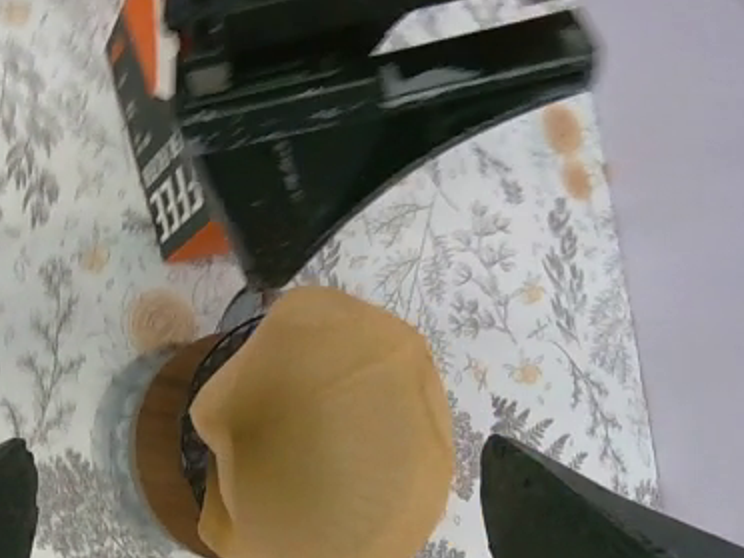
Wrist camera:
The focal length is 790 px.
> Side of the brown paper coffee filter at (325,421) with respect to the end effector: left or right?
Should be right.
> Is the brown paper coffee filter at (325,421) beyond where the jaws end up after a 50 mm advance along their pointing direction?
yes
